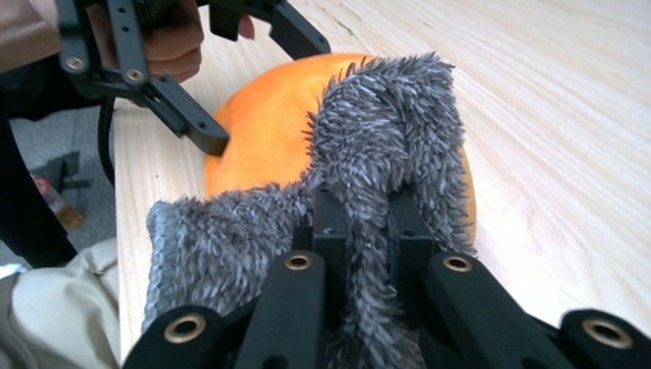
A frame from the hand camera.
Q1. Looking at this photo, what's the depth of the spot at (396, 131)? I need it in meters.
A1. 0.09 meters

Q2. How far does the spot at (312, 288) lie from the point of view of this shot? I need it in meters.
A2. 0.06 meters

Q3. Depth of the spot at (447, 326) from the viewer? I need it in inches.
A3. 2 inches

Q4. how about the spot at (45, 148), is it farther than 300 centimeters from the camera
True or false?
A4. false

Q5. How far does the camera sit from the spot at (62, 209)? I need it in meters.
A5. 1.06 meters

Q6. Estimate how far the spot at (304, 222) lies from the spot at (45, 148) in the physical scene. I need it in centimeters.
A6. 173 centimeters

